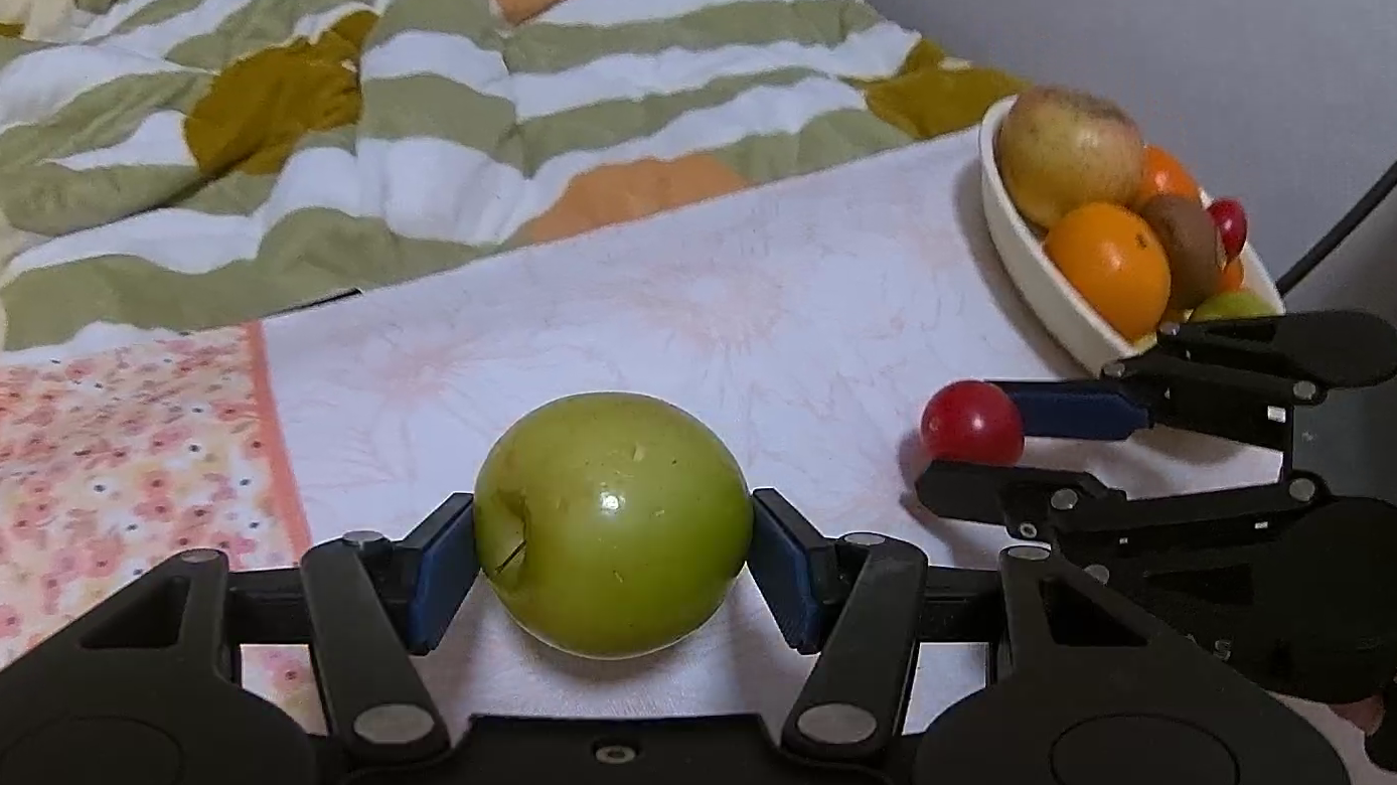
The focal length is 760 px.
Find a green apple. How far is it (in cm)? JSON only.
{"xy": [613, 506], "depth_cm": 12.6}
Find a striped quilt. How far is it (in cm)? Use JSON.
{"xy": [210, 107], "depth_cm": 51.7}
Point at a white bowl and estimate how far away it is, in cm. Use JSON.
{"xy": [1066, 315], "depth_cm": 24.5}
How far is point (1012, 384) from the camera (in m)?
0.209
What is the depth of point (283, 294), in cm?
39.8
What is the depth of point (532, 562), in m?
0.127
